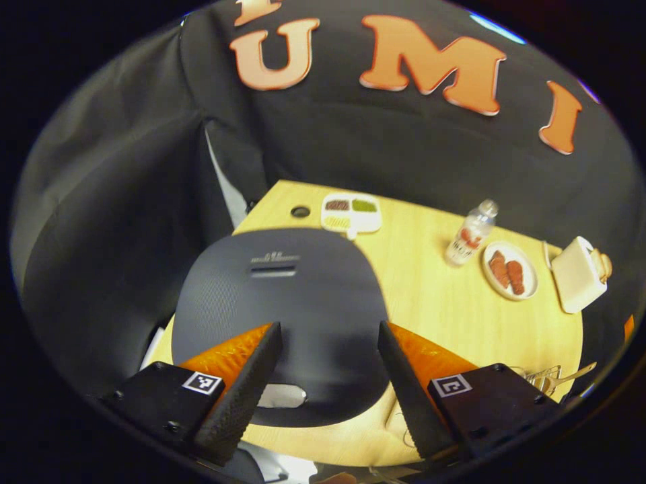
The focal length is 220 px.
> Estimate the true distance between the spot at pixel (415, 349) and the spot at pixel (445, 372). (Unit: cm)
It's about 3.0 cm.
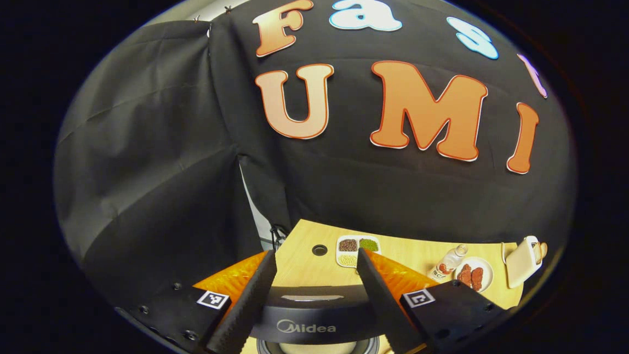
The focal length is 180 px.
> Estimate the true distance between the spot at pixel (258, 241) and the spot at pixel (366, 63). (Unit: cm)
It's about 127.3 cm.
